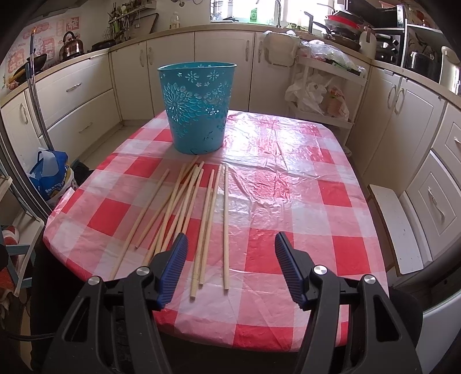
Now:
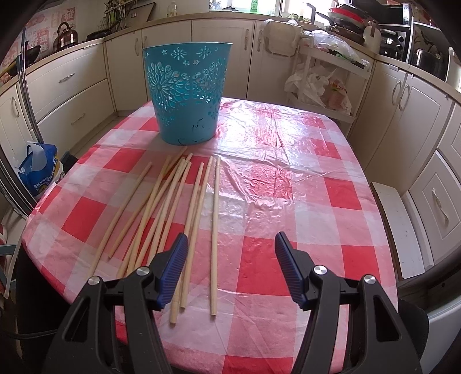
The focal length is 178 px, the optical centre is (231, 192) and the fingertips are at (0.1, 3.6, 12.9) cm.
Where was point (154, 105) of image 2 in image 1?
[168, 119]
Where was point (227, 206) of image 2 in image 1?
[235, 205]
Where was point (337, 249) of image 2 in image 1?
[329, 239]
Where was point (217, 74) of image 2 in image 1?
[224, 94]
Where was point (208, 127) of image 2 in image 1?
[217, 138]
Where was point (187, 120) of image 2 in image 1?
[199, 133]
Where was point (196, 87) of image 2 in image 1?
[206, 105]
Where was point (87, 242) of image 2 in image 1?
[114, 236]
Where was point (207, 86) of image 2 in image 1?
[216, 104]
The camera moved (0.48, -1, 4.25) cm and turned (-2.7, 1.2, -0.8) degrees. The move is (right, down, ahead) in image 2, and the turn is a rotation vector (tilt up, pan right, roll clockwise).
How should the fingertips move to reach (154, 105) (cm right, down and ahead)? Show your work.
In image 1: (168, 119)
Lens distortion: too large to triangulate
Depth by eye ≈ 22.7 cm
Right of the camera ≈ -11.8 cm
Down from the camera ≈ -13.2 cm
Offset = (right, down, depth) − fingertips = (-11.8, -13.2, 22.7) − (0.1, 3.6, 12.9) = (-11.9, -16.8, 9.8) cm
Between the fingers? no
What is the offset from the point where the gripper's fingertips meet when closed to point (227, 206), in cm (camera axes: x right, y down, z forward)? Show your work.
In image 1: (235, 205)
Lens distortion: small
Corrected for the turn = (235, 205) rotated by (2.7, -1.2, 0.8) degrees = (231, 197)
Shift in y = 197 − 206 = -9 px, too small to triangulate
Depth by eye ≈ 19.4 cm
Right of the camera = (x − centre x) × depth / focal length = (227 − 231) × 19.4 / 178 = -0.4 cm
Down from the camera = (y − centre y) × depth / focal length = (206 − 192) × 19.4 / 178 = 1.5 cm
Offset = (right, down, depth) − fingertips = (-0.4, 1.5, 19.4) − (0.1, 3.6, 12.9) = (-0.5, -2.1, 6.5) cm
Between the fingers? no
